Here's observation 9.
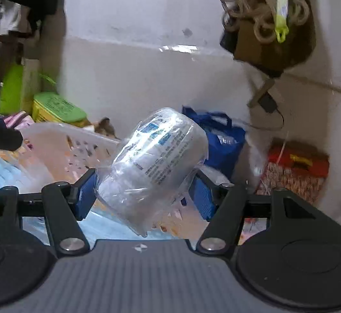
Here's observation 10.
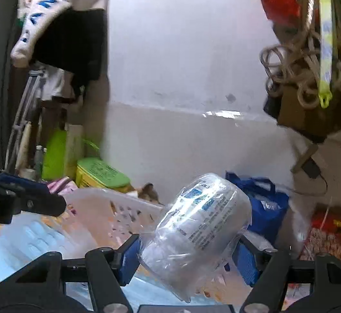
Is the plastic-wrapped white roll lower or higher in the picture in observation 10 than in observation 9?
lower
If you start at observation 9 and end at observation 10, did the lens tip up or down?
up
